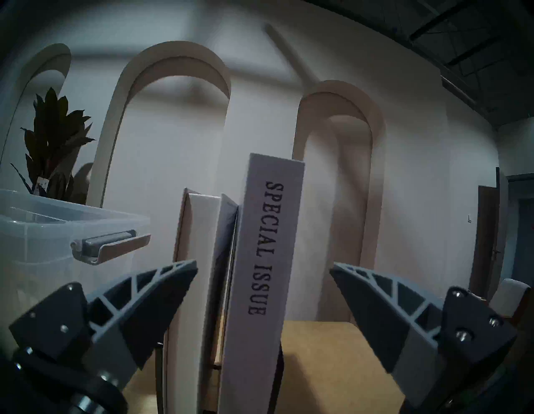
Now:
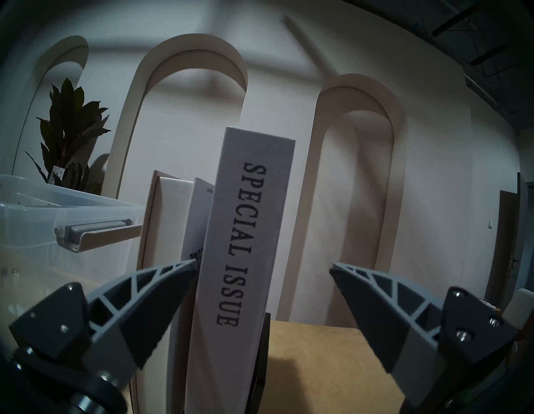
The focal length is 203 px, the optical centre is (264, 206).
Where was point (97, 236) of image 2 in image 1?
[112, 248]
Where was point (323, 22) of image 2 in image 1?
[304, 29]
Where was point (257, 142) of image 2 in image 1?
[276, 165]
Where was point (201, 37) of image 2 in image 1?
[184, 44]
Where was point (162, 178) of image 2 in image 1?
[191, 194]
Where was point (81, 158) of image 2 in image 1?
[64, 168]
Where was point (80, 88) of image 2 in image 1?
[64, 98]
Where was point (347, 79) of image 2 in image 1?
[327, 86]
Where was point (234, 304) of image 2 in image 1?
[262, 296]
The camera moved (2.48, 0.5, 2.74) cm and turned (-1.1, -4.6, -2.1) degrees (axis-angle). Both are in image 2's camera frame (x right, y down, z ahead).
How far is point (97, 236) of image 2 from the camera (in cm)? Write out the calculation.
Same point in image 1: (112, 248)
Lens distortion: too large to triangulate
Depth ≈ 19.0 cm
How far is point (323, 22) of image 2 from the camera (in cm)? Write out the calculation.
Same point in image 1: (304, 29)
Lens distortion: too large to triangulate
Depth ≈ 139.7 cm
